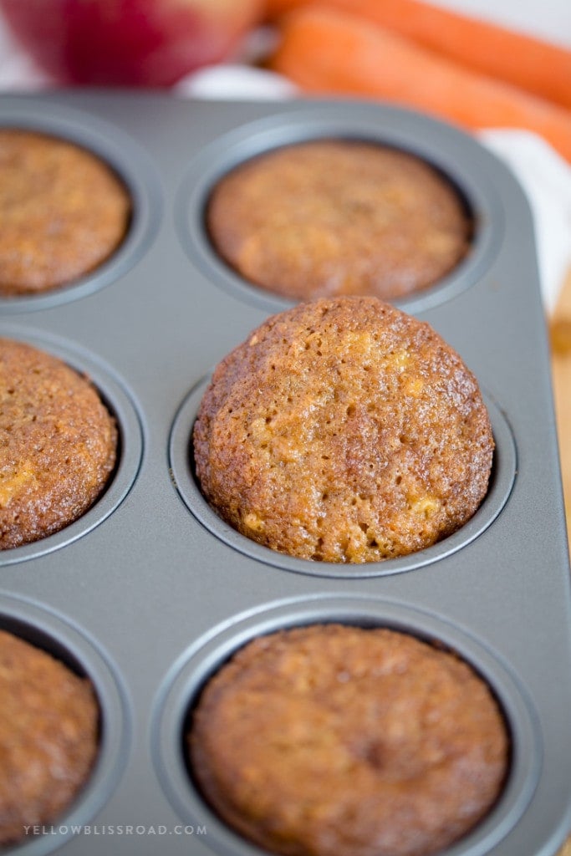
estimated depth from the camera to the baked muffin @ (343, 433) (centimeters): 33.9
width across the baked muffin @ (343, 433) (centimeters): 6.8
